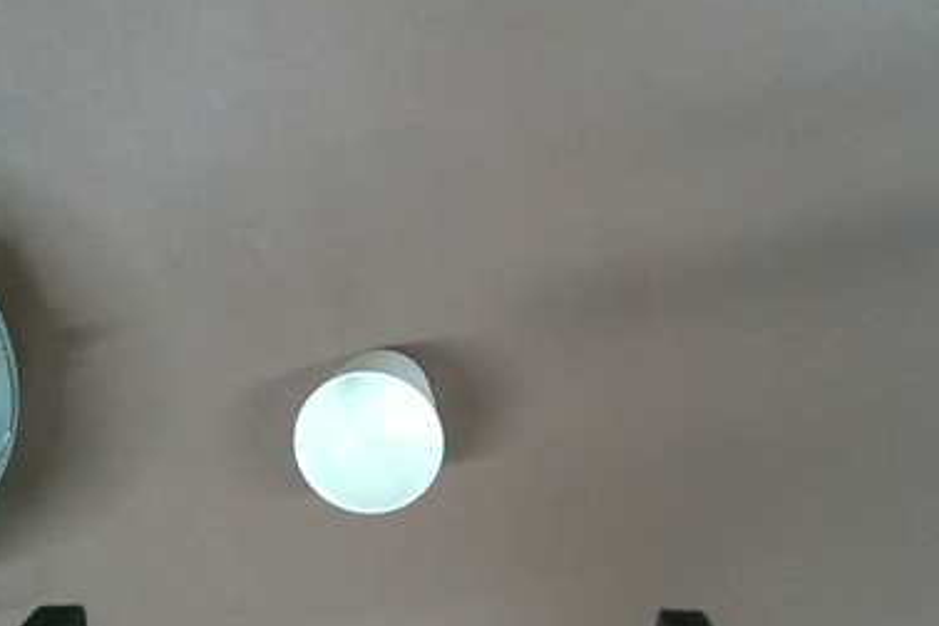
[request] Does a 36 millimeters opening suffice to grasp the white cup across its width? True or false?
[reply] False
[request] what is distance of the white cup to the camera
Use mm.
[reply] About 495 millimeters
